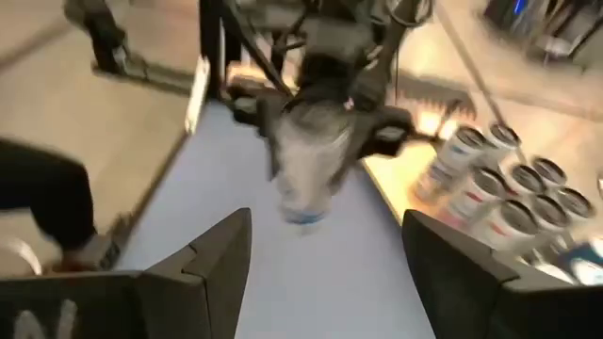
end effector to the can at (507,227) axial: 0.242 m
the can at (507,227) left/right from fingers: right 0.246 m
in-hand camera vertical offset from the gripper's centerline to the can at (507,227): down 0.147 m
